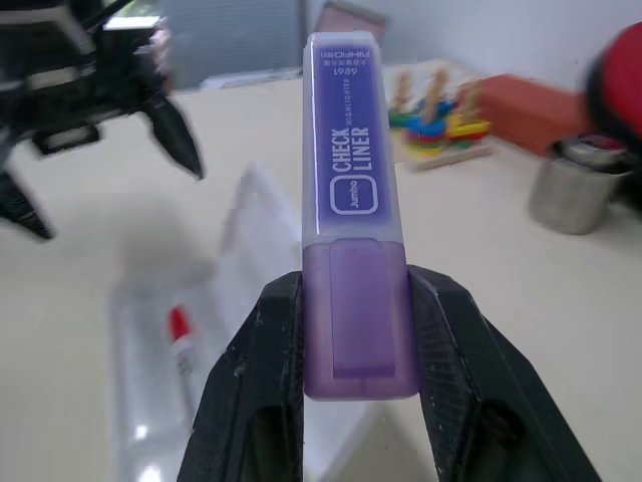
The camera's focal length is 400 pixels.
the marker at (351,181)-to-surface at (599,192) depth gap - 26 cm
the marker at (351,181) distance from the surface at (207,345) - 20 cm
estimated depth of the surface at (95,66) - 20 cm
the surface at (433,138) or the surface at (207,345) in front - the surface at (207,345)
